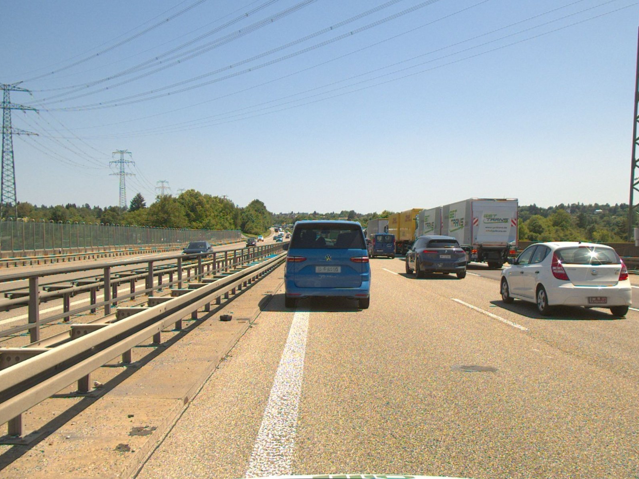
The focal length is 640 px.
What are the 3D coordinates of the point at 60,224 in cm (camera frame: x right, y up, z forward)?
(-2408, 132, 6048)

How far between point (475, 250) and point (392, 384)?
28.8 metres

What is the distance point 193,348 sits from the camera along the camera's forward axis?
839 cm

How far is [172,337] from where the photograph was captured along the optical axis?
30.3ft

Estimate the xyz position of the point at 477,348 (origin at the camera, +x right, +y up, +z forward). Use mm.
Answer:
(2209, -1456, 8993)

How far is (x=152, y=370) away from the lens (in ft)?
22.8

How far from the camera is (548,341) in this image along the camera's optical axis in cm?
975

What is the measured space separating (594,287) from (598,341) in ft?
9.51

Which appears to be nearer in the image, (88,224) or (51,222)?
(51,222)

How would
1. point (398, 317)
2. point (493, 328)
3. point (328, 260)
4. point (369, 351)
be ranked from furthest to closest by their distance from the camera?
point (328, 260) > point (398, 317) > point (493, 328) > point (369, 351)

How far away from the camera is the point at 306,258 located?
43.8 ft

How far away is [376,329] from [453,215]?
28655mm

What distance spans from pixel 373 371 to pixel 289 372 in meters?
0.97

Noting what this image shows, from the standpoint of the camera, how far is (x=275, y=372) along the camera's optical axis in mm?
7311

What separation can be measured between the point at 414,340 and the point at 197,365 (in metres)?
3.67

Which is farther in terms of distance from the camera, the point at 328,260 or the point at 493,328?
the point at 328,260

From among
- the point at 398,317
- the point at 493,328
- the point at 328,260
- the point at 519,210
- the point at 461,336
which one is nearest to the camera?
the point at 461,336

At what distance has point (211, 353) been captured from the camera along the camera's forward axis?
8114 mm

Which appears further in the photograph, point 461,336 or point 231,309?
point 231,309

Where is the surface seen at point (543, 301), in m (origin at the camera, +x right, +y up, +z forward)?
(4.70, -1.25, 13.46)

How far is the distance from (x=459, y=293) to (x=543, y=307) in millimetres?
4942

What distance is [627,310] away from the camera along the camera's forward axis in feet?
42.2

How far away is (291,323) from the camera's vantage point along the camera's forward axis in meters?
11.6
